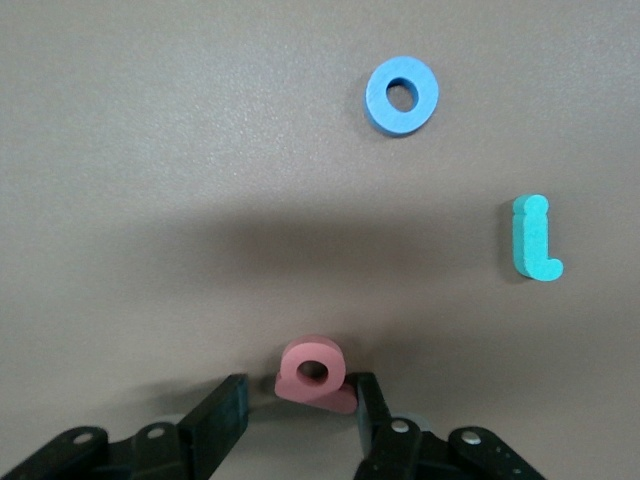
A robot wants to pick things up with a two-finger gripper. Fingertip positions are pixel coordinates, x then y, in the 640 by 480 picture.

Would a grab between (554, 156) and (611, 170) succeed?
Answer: No

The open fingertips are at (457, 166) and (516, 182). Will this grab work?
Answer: No

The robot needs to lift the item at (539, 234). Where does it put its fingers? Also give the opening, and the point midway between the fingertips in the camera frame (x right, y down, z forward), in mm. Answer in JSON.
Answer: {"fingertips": [[483, 254], [568, 222]], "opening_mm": 36, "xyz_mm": [78, -2, 147]}

